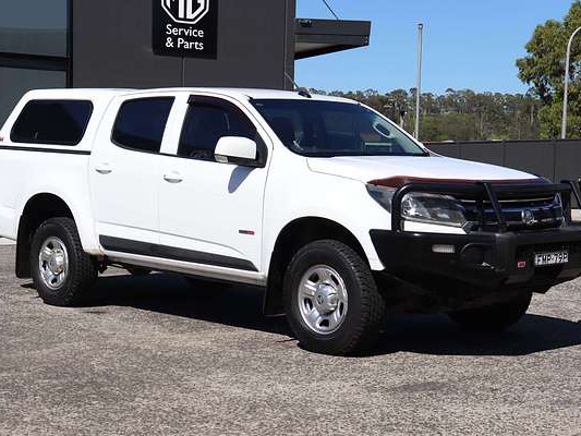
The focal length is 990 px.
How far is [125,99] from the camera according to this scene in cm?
832

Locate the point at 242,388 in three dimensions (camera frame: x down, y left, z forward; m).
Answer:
(0.98, 0.27, 5.68)

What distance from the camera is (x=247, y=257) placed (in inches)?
281

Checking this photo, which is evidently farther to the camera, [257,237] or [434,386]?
[257,237]

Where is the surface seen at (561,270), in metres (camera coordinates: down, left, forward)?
(0.36, -1.84, 6.71)

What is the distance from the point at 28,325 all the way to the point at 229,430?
3.29 meters

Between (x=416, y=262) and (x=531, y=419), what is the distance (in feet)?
4.50

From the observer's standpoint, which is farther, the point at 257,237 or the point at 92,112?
the point at 92,112

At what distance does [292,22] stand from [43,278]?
14.6 m

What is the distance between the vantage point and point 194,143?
763 cm

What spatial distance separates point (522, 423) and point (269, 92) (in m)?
3.79

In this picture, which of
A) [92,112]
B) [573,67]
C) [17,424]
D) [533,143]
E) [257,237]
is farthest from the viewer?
[573,67]

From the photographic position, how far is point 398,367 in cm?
632

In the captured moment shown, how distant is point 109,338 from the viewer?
7.17 metres

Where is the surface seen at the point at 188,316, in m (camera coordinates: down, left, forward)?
(0.82, 0.85, 8.25)

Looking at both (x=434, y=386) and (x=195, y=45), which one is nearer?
(x=434, y=386)

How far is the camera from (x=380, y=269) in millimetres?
6323

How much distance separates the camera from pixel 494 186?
21.0 ft

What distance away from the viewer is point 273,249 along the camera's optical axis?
6.96 metres

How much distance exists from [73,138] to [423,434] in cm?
481

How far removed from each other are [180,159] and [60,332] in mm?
1578

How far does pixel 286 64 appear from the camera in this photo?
2234cm

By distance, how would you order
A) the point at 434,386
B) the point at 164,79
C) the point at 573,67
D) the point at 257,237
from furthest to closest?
the point at 573,67 → the point at 164,79 → the point at 257,237 → the point at 434,386
